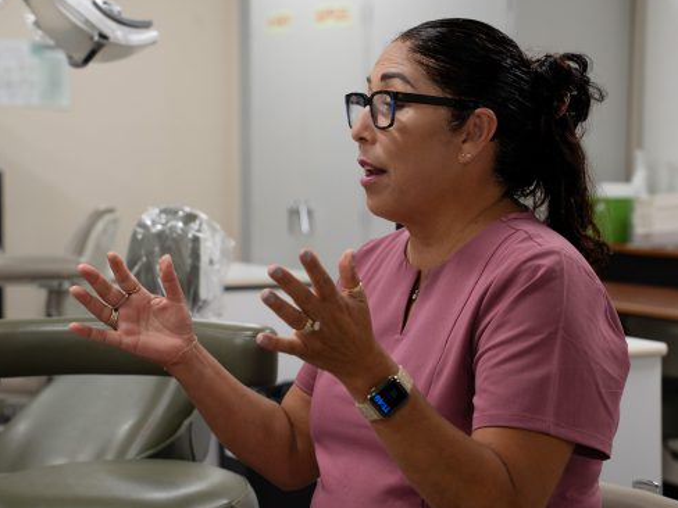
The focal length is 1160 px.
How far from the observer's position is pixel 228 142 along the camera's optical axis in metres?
5.94

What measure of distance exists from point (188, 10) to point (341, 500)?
4.79 m

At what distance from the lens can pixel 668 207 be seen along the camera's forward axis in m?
3.87

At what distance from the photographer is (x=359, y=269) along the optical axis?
1.41 meters

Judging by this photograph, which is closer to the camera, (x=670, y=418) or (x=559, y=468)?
(x=559, y=468)

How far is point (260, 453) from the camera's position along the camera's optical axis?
138cm

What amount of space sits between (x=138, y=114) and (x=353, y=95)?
14.6ft

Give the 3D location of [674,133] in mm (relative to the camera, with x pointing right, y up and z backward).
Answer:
(1206, 432, -4148)

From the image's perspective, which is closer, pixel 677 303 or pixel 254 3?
pixel 677 303

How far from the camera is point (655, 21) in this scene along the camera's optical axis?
420cm

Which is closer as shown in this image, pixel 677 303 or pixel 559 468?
pixel 559 468

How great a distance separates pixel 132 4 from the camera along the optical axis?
5.55 meters

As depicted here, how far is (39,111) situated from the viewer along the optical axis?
17.5ft

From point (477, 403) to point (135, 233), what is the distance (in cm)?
116

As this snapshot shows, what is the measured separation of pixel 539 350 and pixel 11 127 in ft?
14.8

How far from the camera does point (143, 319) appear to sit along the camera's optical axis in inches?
49.4

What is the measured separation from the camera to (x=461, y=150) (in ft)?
4.11

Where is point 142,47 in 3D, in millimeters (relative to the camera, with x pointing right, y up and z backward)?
(-364, 382, -2144)

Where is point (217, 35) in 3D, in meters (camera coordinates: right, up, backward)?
(-0.61, 1.11, -5.86)

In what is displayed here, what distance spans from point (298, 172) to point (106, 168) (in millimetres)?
1076

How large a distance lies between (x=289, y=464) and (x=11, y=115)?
4.19 m

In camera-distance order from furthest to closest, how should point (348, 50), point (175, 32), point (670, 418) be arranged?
1. point (175, 32)
2. point (348, 50)
3. point (670, 418)

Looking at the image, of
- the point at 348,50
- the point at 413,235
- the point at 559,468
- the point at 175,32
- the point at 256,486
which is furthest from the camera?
the point at 175,32
